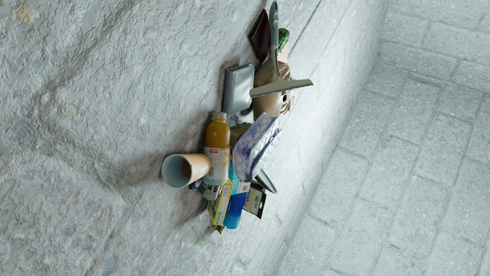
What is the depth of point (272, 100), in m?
1.047
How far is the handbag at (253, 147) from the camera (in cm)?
103.1
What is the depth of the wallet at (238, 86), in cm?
95.1
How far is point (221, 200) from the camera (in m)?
1.042
